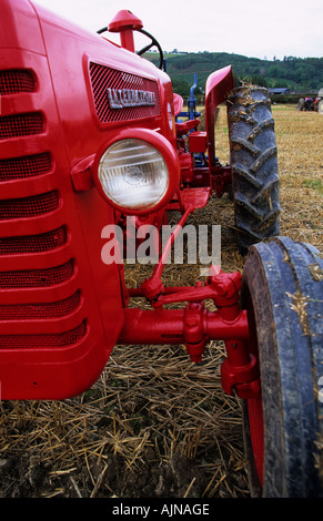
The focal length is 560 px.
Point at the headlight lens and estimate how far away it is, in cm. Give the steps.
Location: (133, 174)
Edges: (109, 147), (158, 201)
Span in the image = sqrt((158 - 109)^2 + (201 - 147)^2) = 73 px
True span: about 15.2 cm
Depth = focal length * true span / span in the image = 560 * 15.2 / 73 = 116.6 cm
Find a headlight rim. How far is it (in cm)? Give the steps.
Location: (165, 155)
Edges: (138, 129), (147, 214)
Span in the image = sqrt((147 - 138)^2 + (214 - 129)^2) = 85 px
True span: about 17.6 cm
Depth = focal length * true span / span in the image = 560 * 17.6 / 85 = 116.0 cm
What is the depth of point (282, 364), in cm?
110.6
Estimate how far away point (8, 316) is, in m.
1.207
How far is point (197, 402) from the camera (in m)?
1.687
